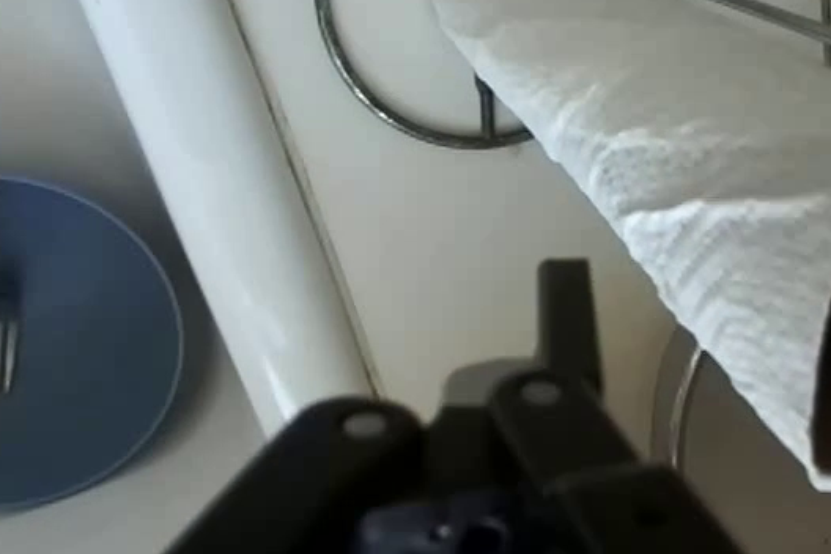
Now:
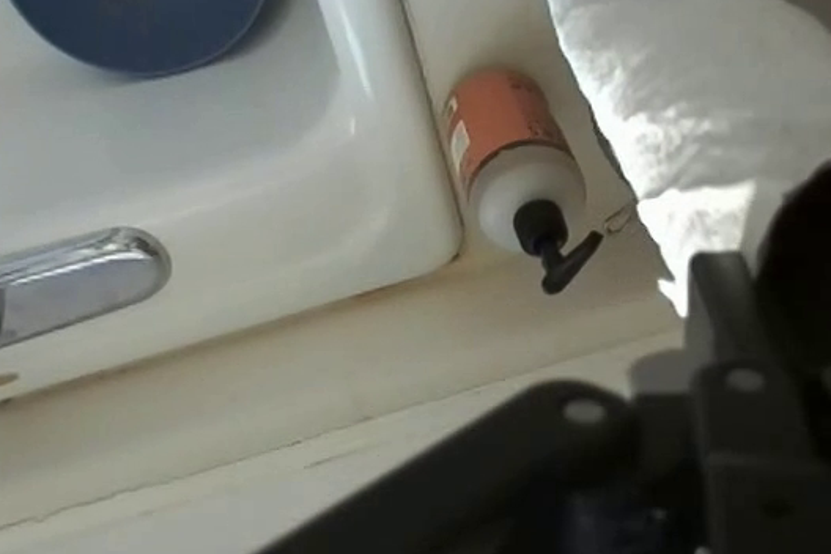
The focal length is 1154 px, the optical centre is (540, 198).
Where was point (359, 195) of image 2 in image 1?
out of view
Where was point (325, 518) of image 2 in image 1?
on the gripper
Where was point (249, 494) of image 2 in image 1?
out of view
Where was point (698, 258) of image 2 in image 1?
moved
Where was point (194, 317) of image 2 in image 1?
out of view
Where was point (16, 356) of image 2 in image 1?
out of view
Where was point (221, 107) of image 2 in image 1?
[122, 543]
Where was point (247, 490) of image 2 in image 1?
out of view
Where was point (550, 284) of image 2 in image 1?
out of view
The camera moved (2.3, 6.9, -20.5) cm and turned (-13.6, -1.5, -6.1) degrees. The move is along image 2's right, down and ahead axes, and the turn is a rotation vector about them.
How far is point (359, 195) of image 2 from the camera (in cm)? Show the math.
In image 1: out of view, so can't triangulate
Depth by eye ≈ 74.8 cm
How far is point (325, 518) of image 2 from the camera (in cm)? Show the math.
In image 1: it moves with the camera, so can't triangulate
Depth by eye ≈ 10.3 cm
